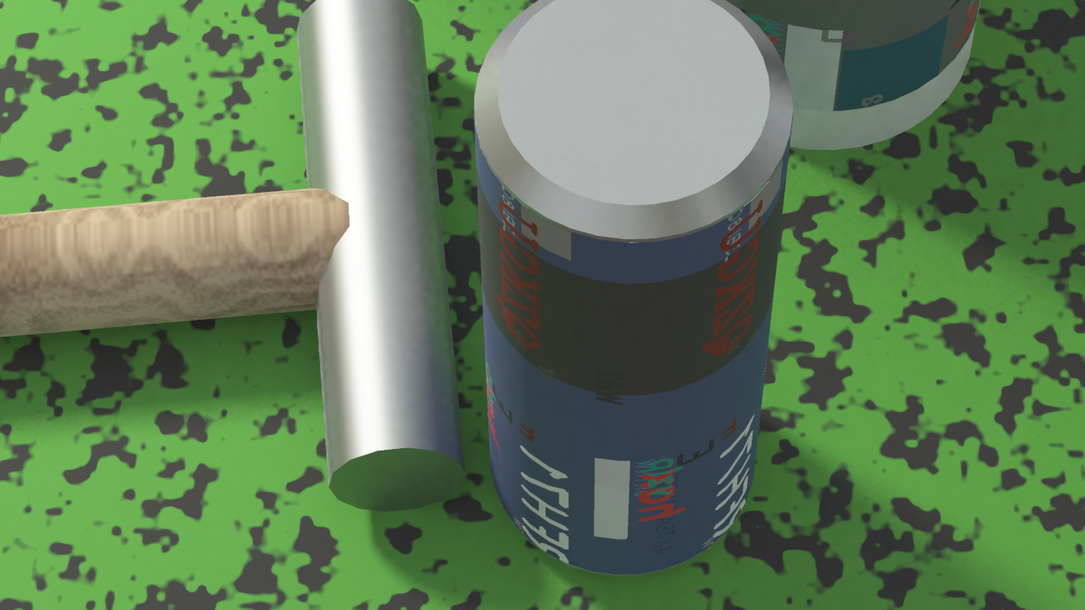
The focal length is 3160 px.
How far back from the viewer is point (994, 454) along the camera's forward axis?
0.637 meters

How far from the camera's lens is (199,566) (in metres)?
0.625

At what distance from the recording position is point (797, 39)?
0.641 metres

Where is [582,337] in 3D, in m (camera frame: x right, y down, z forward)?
(0.007, 0.006, 0.541)

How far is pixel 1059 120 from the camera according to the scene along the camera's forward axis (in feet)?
2.223

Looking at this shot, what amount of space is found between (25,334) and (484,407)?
0.095 meters

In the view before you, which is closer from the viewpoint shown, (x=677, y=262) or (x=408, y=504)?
(x=677, y=262)

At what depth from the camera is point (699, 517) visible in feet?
1.989

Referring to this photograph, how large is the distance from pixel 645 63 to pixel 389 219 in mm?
124

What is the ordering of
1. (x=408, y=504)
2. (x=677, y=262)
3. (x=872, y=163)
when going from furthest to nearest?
(x=872, y=163) → (x=408, y=504) → (x=677, y=262)

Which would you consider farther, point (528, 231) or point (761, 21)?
point (761, 21)

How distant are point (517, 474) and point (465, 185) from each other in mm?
90

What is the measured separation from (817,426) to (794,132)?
2.68 inches

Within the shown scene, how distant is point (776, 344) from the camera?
650 mm

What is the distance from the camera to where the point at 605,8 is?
529 millimetres

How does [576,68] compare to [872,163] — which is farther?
[872,163]

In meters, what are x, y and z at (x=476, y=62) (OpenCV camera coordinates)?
(-0.014, -0.053, 0.687)

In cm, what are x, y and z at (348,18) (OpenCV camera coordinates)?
(-4.1, -6.0, 66.0)

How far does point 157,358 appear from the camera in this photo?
25.57 inches

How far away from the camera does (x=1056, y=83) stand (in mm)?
683

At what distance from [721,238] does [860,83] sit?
5.69 inches

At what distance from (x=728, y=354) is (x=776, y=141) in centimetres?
5.2

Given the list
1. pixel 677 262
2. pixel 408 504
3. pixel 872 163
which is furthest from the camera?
pixel 872 163
